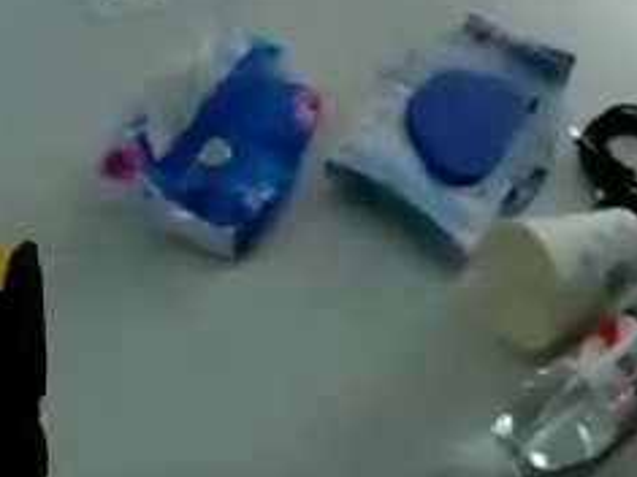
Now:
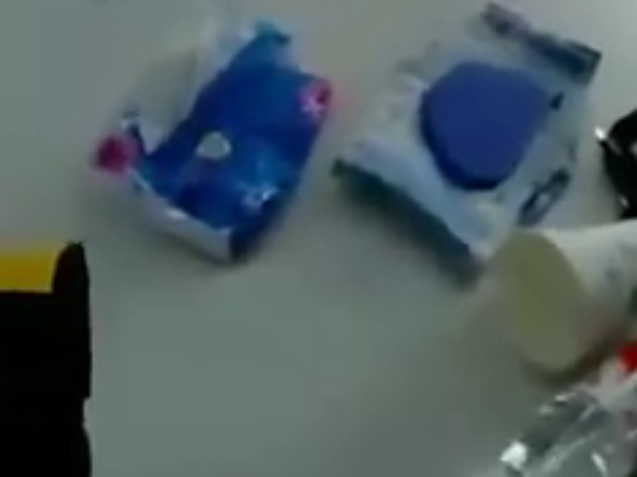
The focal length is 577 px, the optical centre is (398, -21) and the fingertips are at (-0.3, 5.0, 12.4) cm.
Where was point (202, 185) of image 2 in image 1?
[204, 189]
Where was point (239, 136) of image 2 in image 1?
[239, 143]
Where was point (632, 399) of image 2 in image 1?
[612, 372]
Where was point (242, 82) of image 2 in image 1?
[239, 93]
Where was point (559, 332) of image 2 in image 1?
[537, 313]
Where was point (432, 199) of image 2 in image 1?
[417, 193]
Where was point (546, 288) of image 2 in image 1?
[525, 274]
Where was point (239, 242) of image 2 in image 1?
[242, 240]
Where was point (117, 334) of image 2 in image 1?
[128, 330]
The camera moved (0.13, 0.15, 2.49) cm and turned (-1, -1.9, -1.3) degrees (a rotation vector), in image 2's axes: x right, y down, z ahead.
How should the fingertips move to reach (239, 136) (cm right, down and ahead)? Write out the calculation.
In image 1: (239, 143)
Lens distortion: too large to triangulate
Depth ~ 29.5 cm
Right of the camera ~ -8.5 cm
Down from the camera ~ 8.5 cm
From the fingertips = (right, down, depth) - fingertips = (-8.5, 8.5, 29.5) - (-0.3, 5.0, 12.4) = (-8.2, 3.5, 17.1) cm
Between the fingers? no
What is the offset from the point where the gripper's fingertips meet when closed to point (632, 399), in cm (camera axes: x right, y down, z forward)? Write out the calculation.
In image 1: (612, 372)
Lens distortion: too large to triangulate
Depth ~ 18.5 cm
Right of the camera ~ 10.2 cm
Down from the camera ~ 18.2 cm
From the fingertips = (right, down, depth) - fingertips = (10.2, 18.2, 18.5) - (-0.3, 5.0, 12.4) = (10.5, 13.2, 6.1) cm
Between the fingers? no
